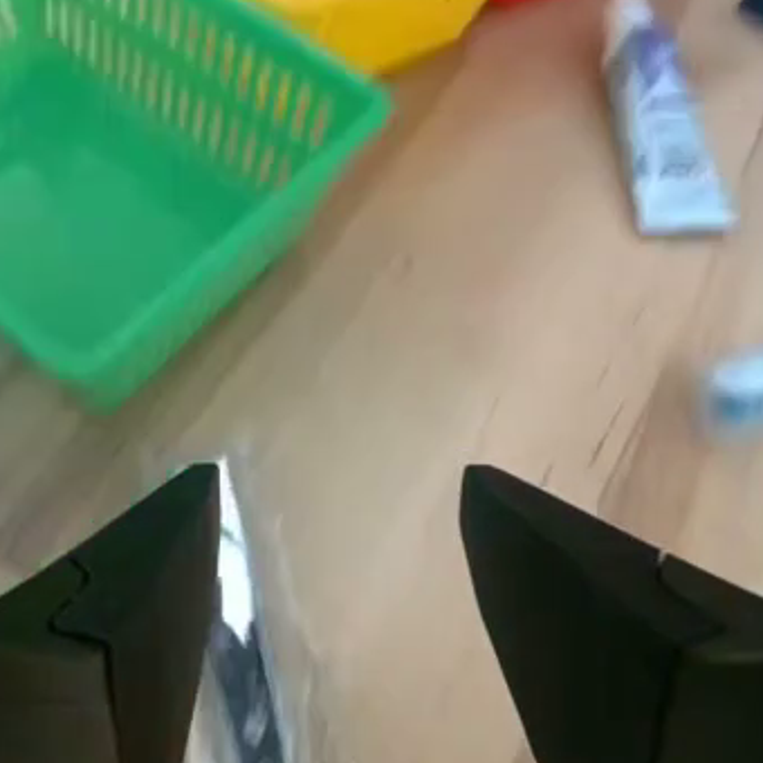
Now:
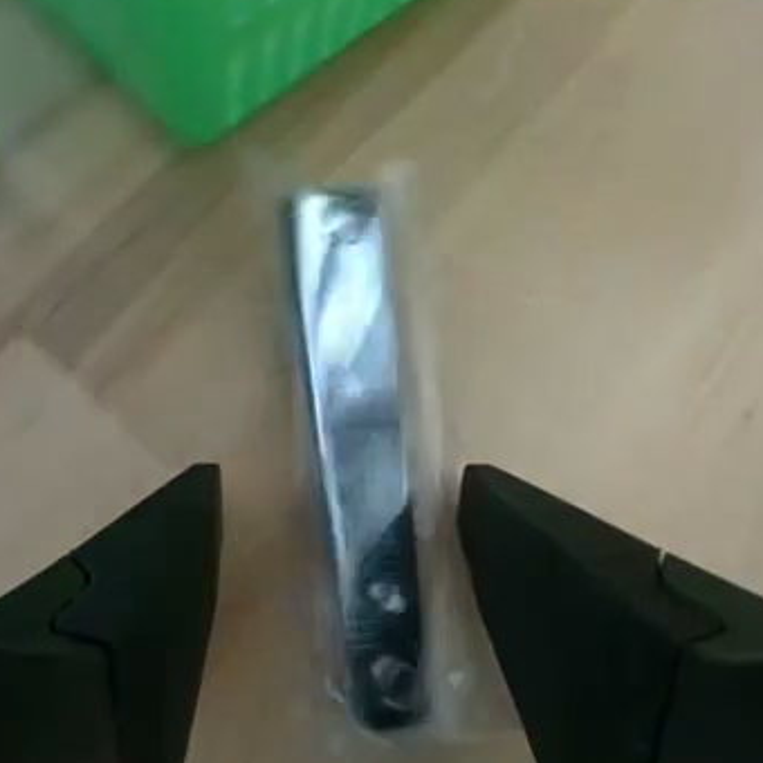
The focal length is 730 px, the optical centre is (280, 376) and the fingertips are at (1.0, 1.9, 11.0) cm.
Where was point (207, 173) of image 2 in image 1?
[107, 430]
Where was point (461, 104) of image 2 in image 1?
[271, 369]
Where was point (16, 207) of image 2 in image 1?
out of view
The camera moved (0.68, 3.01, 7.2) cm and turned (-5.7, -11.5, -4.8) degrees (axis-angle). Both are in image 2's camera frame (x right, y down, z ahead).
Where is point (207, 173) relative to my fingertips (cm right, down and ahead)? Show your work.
Match in image 1: (107, 430)
Lens distortion: small
Without the rotation = (107, 430) rotated by (5.7, 11.5, 4.8) degrees = (256, 348)
Disparity in y = 348 − 173 = 175 px
Pixels from centre = 348 − 376 = -28 px
Depth = (focal length × move down − pixels from centre × move ahead) ÷ disparity = (730 × 3.01 − (-28) × 7.2) ÷ 175 = (2197.3 − (-201.6)) ÷ 175 = 2398.9 ÷ 175 = 13.7 cm
Right of the camera = (x − centre x) × depth ÷ focal length = (207 − 280) × 13.7 ÷ 730 = -1.4 cm
Down from the camera = (y − centre y) × depth ÷ focal length = (173 − 376) × 13.7 ÷ 730 = -3.8 cm
Offset = (right, down, depth) − fingertips = (-1.4, -3.8, 13.7) − (1.0, 1.9, 11.0) = (-2.4, -5.7, 2.7) cm
Between the fingers? no
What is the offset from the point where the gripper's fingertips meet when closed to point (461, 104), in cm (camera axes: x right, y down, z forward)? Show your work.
Match in image 1: (271, 369)
Lens distortion: small
Without the rotation = (271, 369) rotated by (5.7, 11.5, 4.8) degrees = (423, 301)
Disparity in y = 301 − 104 = 197 px
Pixels from centre = 301 − 376 = -75 px
Depth = (focal length × move down − pixels from centre × move ahead) ÷ disparity = (730 × 3.01 − (-75) × 7.2) ÷ 197 = (2197.3 − (-540)) ÷ 197 = 2737.3 ÷ 197 = 13.9 cm
Right of the camera = (x − centre x) × depth ÷ focal length = (461 − 280) × 13.9 ÷ 730 = 3.4 cm
Down from the camera = (y − centre y) × depth ÷ focal length = (104 − 376) × 13.9 ÷ 730 = -5.2 cm
Offset = (right, down, depth) − fingertips = (3.4, -5.2, 13.9) − (1.0, 1.9, 11.0) = (2.4, -7.1, 2.9) cm
Between the fingers? no
